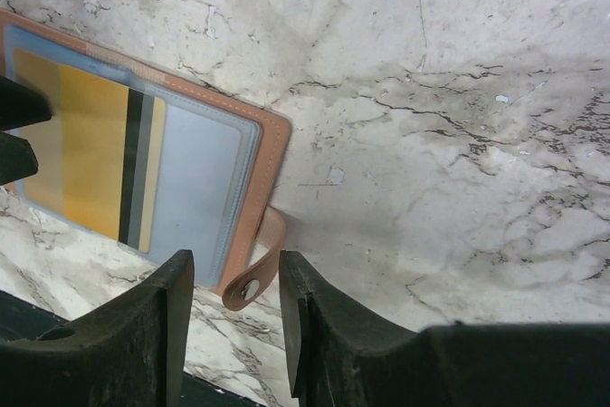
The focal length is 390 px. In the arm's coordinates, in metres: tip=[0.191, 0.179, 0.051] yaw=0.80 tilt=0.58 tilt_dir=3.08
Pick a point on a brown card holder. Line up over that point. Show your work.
Brown card holder: pixel (262, 227)
Spot straight below the gripper: (274, 214)
Offset right in the image ≈ -0.006 m
Offset up in the image ≈ -0.008 m
Image right, in the arm's axes = (cos(yaw), sin(yaw)) = (cos(0.80), sin(0.80)) = (0.697, 0.717)
Image up, in the arm's axes = (-sin(yaw), cos(yaw)) = (-0.717, 0.697)
Move = offset right × image right + offset up × image up = -0.006 × (0.697, 0.717) + (-0.008) × (-0.717, 0.697) = (0.002, -0.010) m
New position = tip + move = (0.191, 0.179) + (0.002, -0.010) = (0.193, 0.169) m
Distance to move = √(0.002² + (-0.010)²) = 0.010 m
Lined up already (within 0.02 m)? 0.010 < 0.02, so yes
